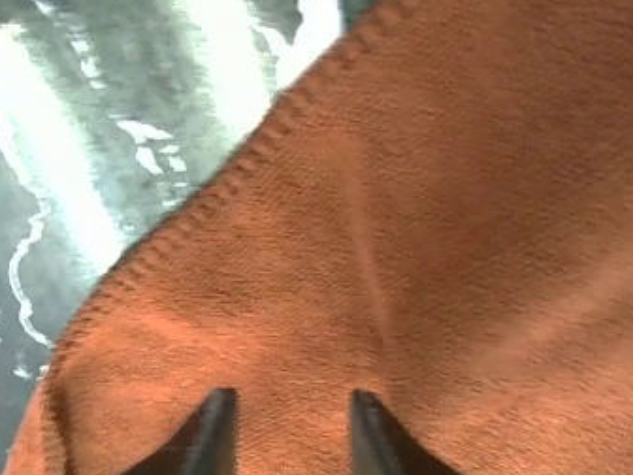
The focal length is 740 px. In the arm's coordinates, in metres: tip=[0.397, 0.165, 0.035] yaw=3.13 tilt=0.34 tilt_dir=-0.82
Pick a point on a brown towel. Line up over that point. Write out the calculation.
Brown towel: pixel (569, 210)
Spot straight below the gripper: (312, 349)
Error right in the picture: about 0.047 m
Error up in the picture: about 0.043 m
Picture right, in the arm's axes = (cos(yaw), sin(yaw)) = (cos(3.13), sin(3.13)) = (-1.000, 0.012)
Picture up, in the arm's axes = (-sin(yaw), cos(yaw)) = (-0.012, -1.000)
Move = error right * picture right + error up * picture up = 0.047 * (-1.000, 0.012) + 0.043 * (-0.012, -1.000) = (-0.048, -0.042) m
Target = tip + move = (0.397, 0.165) + (-0.048, -0.042) = (0.349, 0.123) m
Distance to move = sqrt((-0.048)^2 + (-0.042)^2) = 0.064 m
Already lined up (within 0.02 m)? 0.064 >= 0.02, so no
